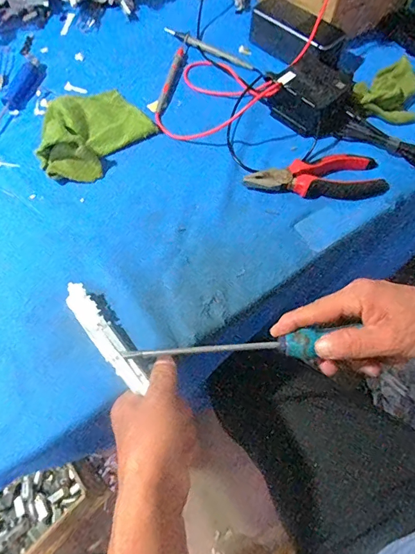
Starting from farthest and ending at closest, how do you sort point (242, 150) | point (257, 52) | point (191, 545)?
point (191, 545)
point (257, 52)
point (242, 150)

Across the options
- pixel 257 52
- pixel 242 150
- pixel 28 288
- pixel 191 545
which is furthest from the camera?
pixel 191 545

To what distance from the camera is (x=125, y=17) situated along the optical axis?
621mm

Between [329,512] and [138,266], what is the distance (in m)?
0.391

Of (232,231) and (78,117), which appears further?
(78,117)

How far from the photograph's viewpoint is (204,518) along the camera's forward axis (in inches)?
34.26

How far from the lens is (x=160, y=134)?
1.668 ft

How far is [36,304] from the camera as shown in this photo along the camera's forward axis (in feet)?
1.328

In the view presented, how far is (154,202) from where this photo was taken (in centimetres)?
47.2

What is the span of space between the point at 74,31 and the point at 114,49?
8.4 cm

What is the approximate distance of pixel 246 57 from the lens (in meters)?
0.588

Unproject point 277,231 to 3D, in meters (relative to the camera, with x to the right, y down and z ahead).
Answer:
(0.078, -0.051, 0.456)

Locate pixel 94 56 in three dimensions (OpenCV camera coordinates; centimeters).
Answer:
(-16.0, -31.0, 58.1)

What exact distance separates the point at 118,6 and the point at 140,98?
0.215 metres

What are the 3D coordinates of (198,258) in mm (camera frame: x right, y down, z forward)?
(-9, -20, 438)

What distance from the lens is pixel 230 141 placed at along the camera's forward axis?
503mm

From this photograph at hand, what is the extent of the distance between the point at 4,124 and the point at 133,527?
1.582 ft

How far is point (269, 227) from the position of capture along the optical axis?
45.9cm

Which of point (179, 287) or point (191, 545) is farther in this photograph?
point (191, 545)

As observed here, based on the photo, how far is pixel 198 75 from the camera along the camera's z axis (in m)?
0.576

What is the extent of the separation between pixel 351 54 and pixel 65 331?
526mm

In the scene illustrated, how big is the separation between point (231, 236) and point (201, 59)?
0.976ft
